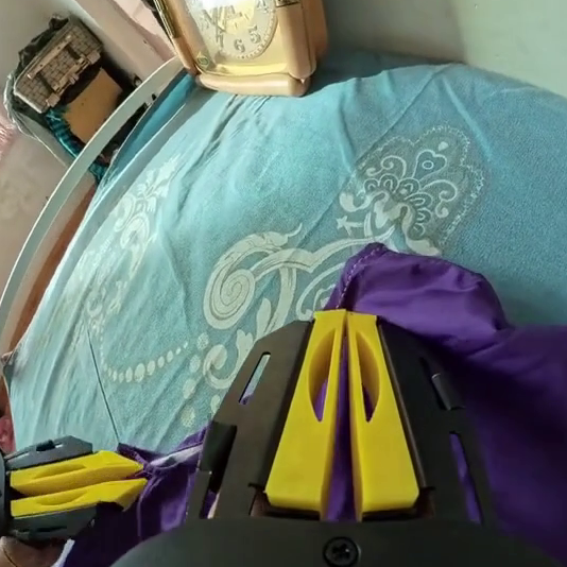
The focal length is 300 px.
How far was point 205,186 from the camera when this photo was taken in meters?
0.415

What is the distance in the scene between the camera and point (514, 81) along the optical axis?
0.233 metres

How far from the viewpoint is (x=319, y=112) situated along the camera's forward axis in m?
0.357

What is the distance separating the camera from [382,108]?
30.3 cm

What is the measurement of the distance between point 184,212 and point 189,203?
0.016m

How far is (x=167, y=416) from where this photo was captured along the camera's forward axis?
11.32 inches

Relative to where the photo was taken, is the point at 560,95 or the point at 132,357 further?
the point at 132,357

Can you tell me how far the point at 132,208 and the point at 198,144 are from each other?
6.66 inches

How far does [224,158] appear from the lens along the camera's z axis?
42.2cm

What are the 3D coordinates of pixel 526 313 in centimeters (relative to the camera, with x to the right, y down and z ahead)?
(16.2, 1.6, 15.5)

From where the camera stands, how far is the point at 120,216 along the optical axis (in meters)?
0.546

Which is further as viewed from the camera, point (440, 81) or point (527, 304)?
point (440, 81)

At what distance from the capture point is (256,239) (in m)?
0.314

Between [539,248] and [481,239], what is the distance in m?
0.046

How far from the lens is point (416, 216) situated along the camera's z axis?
0.229 metres

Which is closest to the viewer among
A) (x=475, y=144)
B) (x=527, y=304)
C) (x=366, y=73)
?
(x=527, y=304)

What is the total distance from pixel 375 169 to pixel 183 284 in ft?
0.810

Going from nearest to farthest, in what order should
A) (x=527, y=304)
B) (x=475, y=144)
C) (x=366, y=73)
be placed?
1. (x=527, y=304)
2. (x=475, y=144)
3. (x=366, y=73)

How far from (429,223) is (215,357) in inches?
9.02

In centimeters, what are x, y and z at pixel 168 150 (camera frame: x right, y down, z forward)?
(-23.3, -26.3, 55.2)

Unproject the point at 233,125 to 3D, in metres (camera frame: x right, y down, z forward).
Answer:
(-0.089, -0.256, 0.458)

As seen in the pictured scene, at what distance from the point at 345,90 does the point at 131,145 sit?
529mm

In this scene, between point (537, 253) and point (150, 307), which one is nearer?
point (537, 253)
